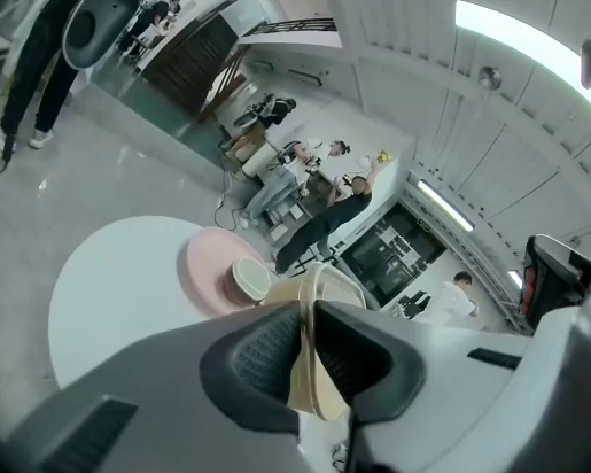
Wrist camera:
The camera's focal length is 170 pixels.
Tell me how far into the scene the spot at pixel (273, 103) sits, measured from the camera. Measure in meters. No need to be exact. 2.51 m
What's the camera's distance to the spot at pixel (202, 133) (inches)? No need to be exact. 100 in
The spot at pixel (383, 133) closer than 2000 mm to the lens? No
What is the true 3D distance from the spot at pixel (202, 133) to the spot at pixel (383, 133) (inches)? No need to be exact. 126 in
